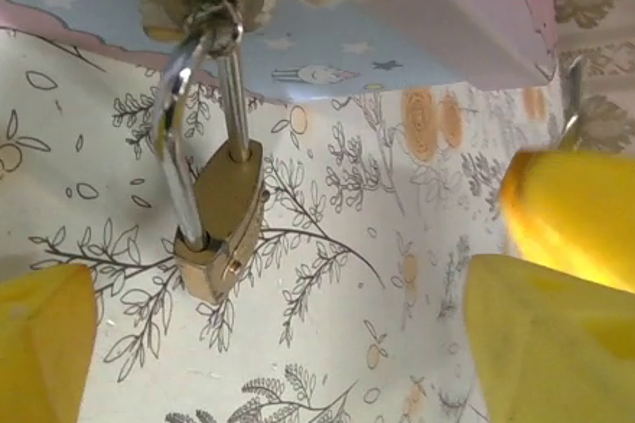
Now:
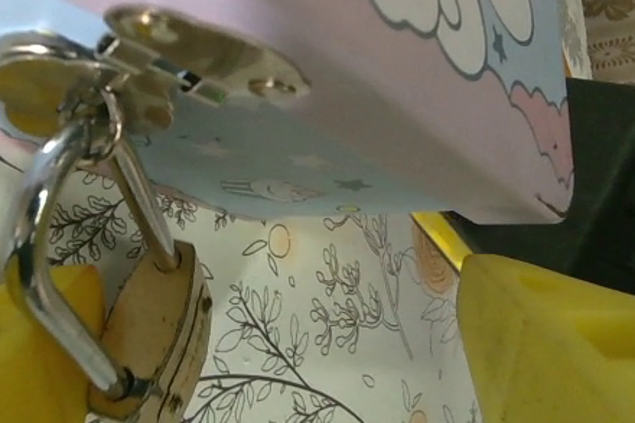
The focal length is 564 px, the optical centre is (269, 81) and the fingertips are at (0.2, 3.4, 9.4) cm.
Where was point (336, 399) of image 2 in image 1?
[349, 246]
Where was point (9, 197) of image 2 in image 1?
[93, 89]
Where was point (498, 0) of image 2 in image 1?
out of view
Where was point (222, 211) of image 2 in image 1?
[256, 96]
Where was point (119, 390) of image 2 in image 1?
[200, 244]
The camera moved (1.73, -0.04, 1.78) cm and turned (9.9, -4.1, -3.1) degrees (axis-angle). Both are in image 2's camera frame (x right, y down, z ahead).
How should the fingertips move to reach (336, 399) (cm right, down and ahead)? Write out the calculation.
Same point in image 1: (349, 246)
Lens distortion: small
Corrected for the turn = (349, 246) rotated by (-9.9, 4.1, 3.1) degrees = (385, 367)
Parallax in x = 385 - 336 = 49 px
Pixels from centre = 385 - 269 = 116 px
Depth = (focal length × move right - pixels from centre × move ahead) / parallax = (564 × 1.73 - 116 × 1.78) / 49 = (975.72 - 206.48) / 49 = 769.24 / 49 = 15.7 cm
Right of the camera = (x - centre x) × depth / focal length = (336 - 269) × 15.7 / 564 = 1.9 cm
Down from the camera = (y - centre y) × depth / focal length = (399 - 81) × 15.7 / 564 = 8.9 cm
From the fingertips = (right, down, depth) - fingertips = (1.9, 8.9, 15.7) - (0.2, 3.4, 9.4) = (1.7, 5.5, 6.3) cm
Between the fingers? no
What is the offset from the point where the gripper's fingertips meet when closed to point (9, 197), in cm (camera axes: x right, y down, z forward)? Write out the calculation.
Same point in image 1: (93, 89)
Lens distortion: small
Corrected for the turn = (93, 89) rotated by (-9.9, 4.1, 3.1) degrees = (131, 178)
Parallax in x = 131 - 9 = 122 px
Pixels from centre = 131 - 269 = -138 px
Depth = (focal length × move right - pixels from centre × move ahead) / parallax = (564 × 1.73 - (-138) × 1.78) / 122 = (975.72 - (-245.64)) / 122 = 1221.36 / 122 = 10.0 cm
Right of the camera = (x - centre x) × depth / focal length = (9 - 269) × 10.0 / 564 = -4.6 cm
Down from the camera = (y - centre y) × depth / focal length = (197 - 81) × 10.0 / 564 = 2.1 cm
From the fingertips = (right, down, depth) - fingertips = (-4.6, 2.1, 10.0) - (0.2, 3.4, 9.4) = (-4.8, -1.3, 0.6) cm
Between the fingers? maybe
